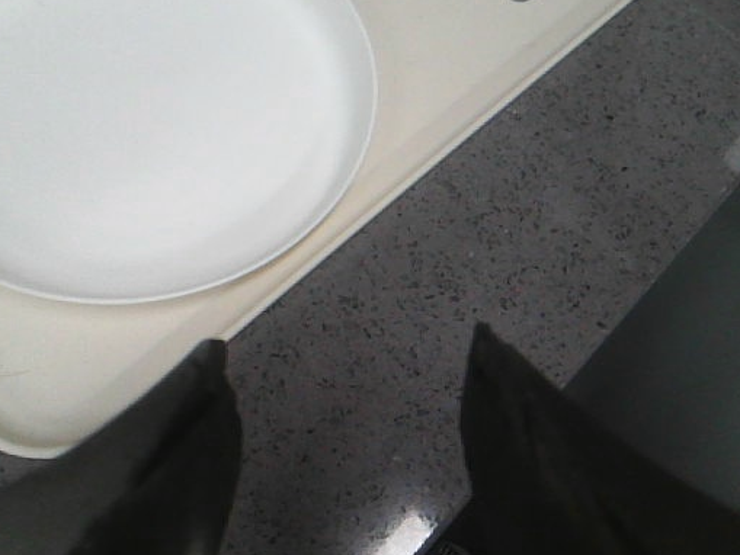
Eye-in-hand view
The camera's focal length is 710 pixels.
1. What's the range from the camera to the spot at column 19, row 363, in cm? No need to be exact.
24 cm
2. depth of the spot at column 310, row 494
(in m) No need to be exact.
0.24 m
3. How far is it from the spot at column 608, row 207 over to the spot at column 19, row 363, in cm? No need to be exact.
23 cm
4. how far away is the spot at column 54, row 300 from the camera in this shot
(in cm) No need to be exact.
25 cm
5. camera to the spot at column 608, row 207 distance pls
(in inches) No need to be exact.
12 in
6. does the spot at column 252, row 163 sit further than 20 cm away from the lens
yes
